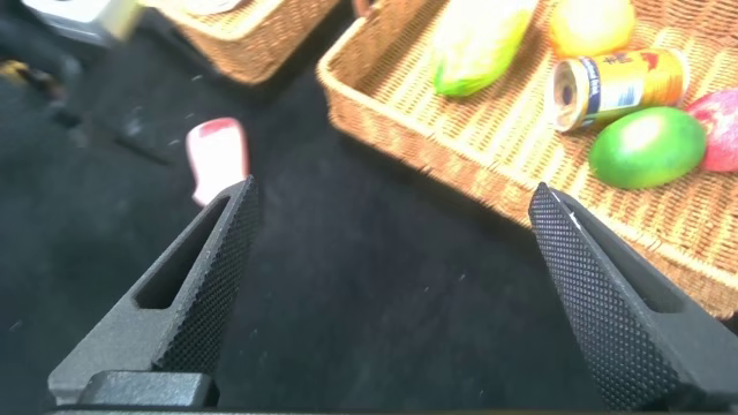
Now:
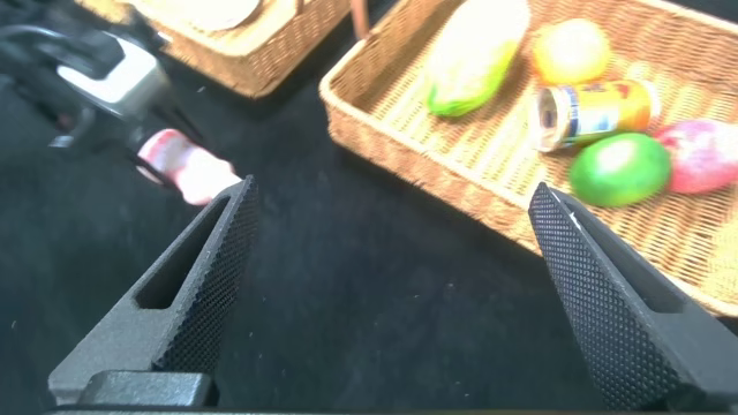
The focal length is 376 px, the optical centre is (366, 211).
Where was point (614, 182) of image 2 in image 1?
[640, 162]
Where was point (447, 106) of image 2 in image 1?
[456, 85]
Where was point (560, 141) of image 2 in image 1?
[580, 118]
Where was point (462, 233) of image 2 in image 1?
[474, 221]
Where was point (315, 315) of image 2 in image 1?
[319, 310]
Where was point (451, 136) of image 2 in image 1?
[459, 118]
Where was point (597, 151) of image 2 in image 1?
[622, 128]
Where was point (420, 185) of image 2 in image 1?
[427, 171]
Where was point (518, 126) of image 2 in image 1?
[533, 104]
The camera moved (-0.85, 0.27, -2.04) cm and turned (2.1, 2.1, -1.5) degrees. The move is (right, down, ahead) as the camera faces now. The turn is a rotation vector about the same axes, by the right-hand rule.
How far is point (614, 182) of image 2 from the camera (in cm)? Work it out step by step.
Same point in image 1: (640, 162)
Lens distortion: small
Corrected for the turn = (640, 162) rotated by (-2.1, -2.1, 1.5) degrees = (619, 184)
Parallax in x = 619 - 614 = 5 px, too small to triangulate
Depth by eye ≈ 32.6 cm
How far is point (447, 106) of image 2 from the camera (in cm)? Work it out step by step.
Same point in image 1: (456, 85)
Lens distortion: small
Corrected for the turn = (456, 85) rotated by (-2.1, -2.1, 1.5) degrees = (444, 103)
Parallax in x = 444 - 447 = -3 px, too small to triangulate
Depth by eye ≈ 39.4 cm
